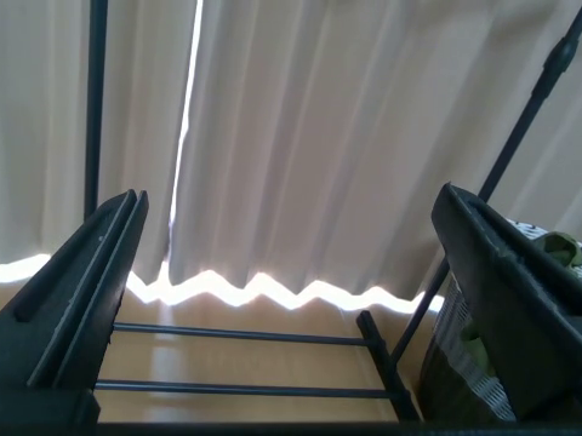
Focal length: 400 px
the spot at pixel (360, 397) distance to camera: 97 cm.
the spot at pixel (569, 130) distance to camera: 111 cm.
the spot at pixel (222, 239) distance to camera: 108 cm.
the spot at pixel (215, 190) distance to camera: 100 cm.
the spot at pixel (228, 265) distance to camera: 112 cm.
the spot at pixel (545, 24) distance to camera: 93 cm.
